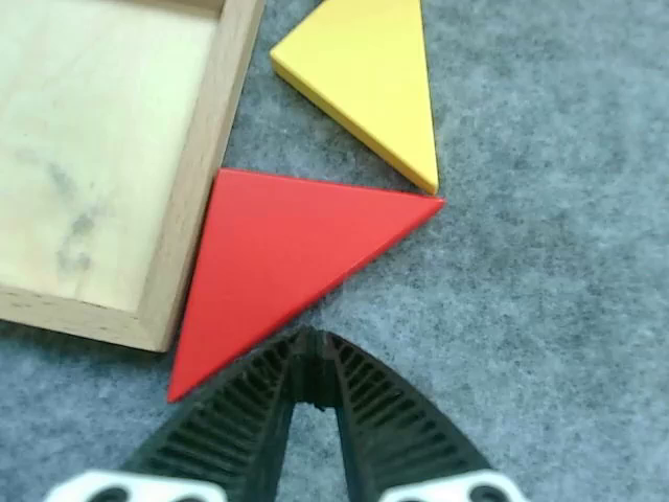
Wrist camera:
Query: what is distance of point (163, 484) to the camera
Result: 0.073 m
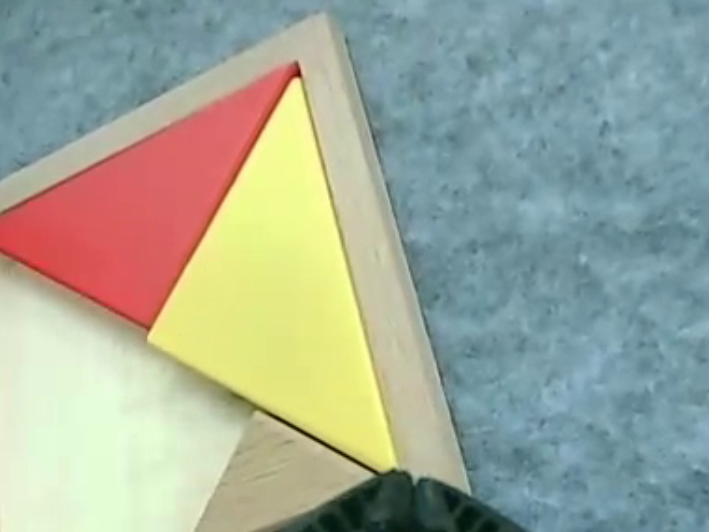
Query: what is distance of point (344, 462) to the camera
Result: 0.155 m
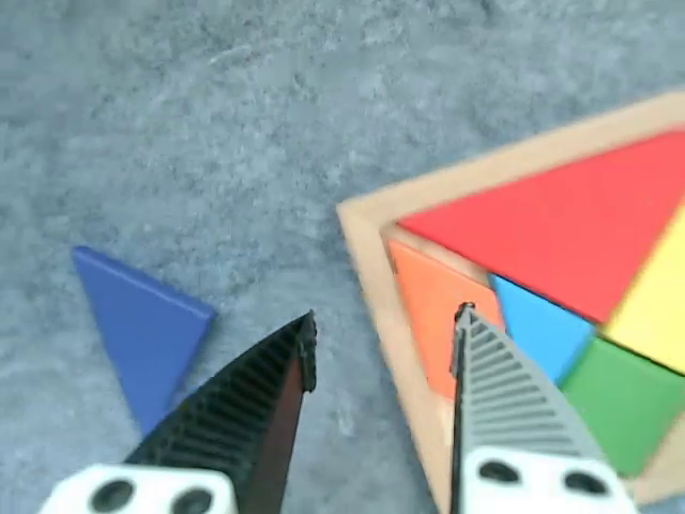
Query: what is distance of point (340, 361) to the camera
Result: 0.152 m
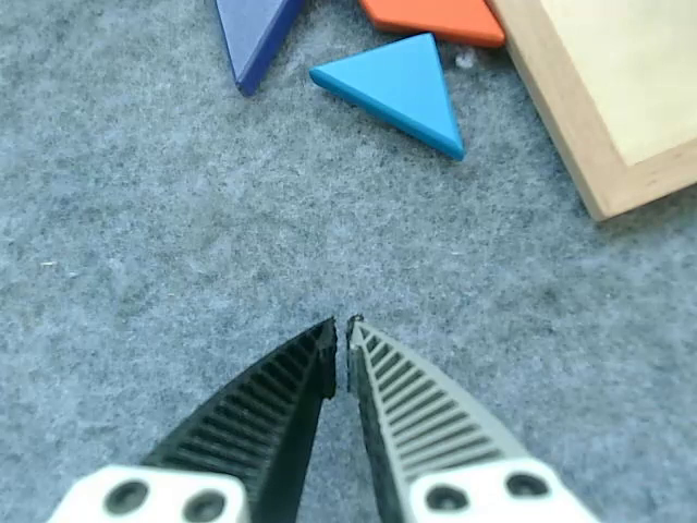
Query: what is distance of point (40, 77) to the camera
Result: 0.147 m
